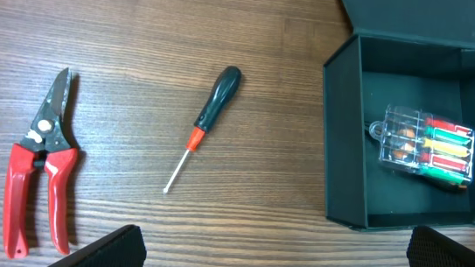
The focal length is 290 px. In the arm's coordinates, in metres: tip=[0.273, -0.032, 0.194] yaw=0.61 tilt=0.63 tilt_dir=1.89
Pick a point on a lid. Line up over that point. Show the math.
Lid: pixel (427, 10)
Going straight down, the gripper lands at: (235, 198)
Error right in the picture ≈ 0.198 m
Error up in the picture ≈ 0.205 m
Picture right, in the arm's axes = (cos(yaw), sin(yaw)) = (cos(0.61), sin(0.61)) = (0.820, 0.573)
Picture up, in the arm's axes = (-sin(yaw), cos(yaw)) = (-0.573, 0.820)
Move = error right × picture right + error up × picture up = 0.198 × (0.820, 0.573) + 0.205 × (-0.573, 0.820) = (0.045, 0.282) m
New position = tip + move = (0.273, -0.032) + (0.045, 0.282) = (0.318, 0.250) m
Length of the move = √(0.045² + 0.282²) = 0.286 m
Lined up to begin with (within 0.02 m)? 0.286 ≥ 0.02, so no
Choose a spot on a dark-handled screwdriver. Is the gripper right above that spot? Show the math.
Dark-handled screwdriver: pixel (227, 85)
Going straight down, the gripper lands at: (235, 198)
Error right in the picture ≈ -0.013 m
Error up in the picture ≈ 0.115 m
Picture right, in the arm's axes = (cos(yaw), sin(yaw)) = (cos(0.61), sin(0.61)) = (0.820, 0.573)
Picture up, in the arm's axes = (-sin(yaw), cos(yaw)) = (-0.573, 0.820)
Move = error right × picture right + error up × picture up = -0.013 × (0.820, 0.573) + 0.115 × (-0.573, 0.820) = (-0.077, 0.087) m
New position = tip + move = (0.273, -0.032) + (-0.077, 0.087) = (0.196, 0.055) m
Length of the move = √((-0.077)² + 0.087²) = 0.116 m
Lined up (within 0.02 m)? 0.116 ≥ 0.02, so no
